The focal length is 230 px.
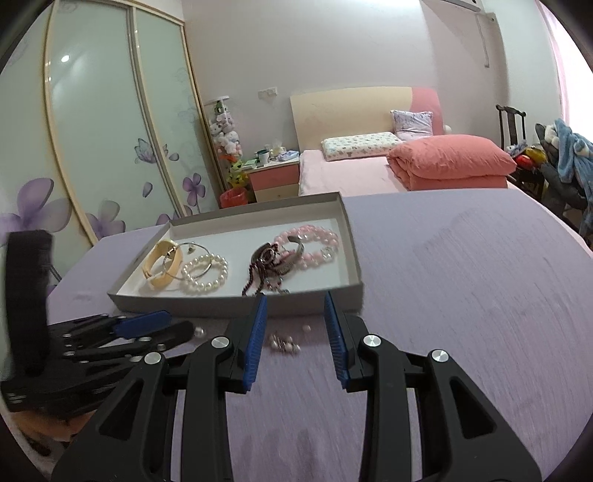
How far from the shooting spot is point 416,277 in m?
0.220

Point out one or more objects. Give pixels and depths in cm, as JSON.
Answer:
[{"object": "bed", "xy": [352, 171], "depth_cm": 144.5}]

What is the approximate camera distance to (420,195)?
372 mm

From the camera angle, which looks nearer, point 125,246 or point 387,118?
point 125,246

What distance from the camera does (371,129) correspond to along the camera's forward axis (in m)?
1.903

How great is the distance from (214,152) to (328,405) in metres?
2.423

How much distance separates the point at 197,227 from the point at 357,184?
103.7cm

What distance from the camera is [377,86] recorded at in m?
1.722

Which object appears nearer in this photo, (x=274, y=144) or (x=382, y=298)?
(x=382, y=298)

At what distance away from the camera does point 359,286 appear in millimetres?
184

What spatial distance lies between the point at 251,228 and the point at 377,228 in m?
0.202

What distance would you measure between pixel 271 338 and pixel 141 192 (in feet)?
4.750

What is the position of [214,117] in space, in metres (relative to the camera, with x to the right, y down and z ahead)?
(-0.780, -1.171, 1.846)

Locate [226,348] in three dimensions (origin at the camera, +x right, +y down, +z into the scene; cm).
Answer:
(-2.5, 3.9, 7.3)

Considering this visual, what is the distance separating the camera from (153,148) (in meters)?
1.298

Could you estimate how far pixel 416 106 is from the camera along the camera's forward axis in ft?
5.627

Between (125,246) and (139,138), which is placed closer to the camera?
(125,246)

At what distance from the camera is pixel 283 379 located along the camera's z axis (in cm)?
15.8
